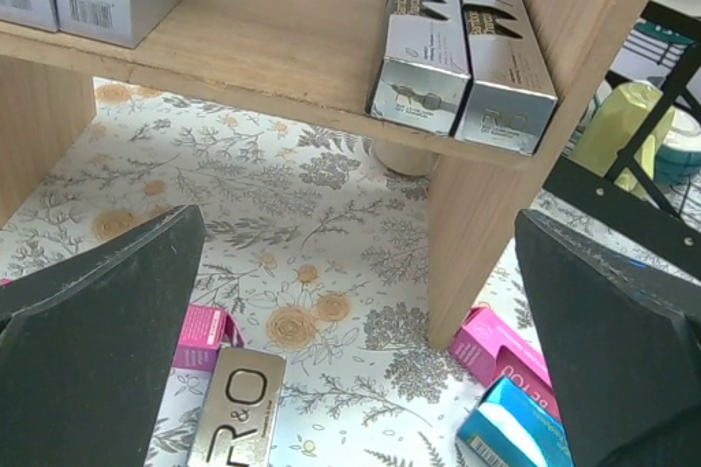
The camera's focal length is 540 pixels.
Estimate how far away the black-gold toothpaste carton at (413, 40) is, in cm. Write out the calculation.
Physical size ~ 4.8 cm
Opposite edges: (382, 35), (465, 48)
Size in pixels = sqrt((465 - 382)**2 + (48 - 35)**2) = 84 px
Distance = focal length * physical size / size in pixels = 540 * 4.8 / 84 = 30.9 cm
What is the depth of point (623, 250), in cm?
58.7
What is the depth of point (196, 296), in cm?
43.6
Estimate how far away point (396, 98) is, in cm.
29.2
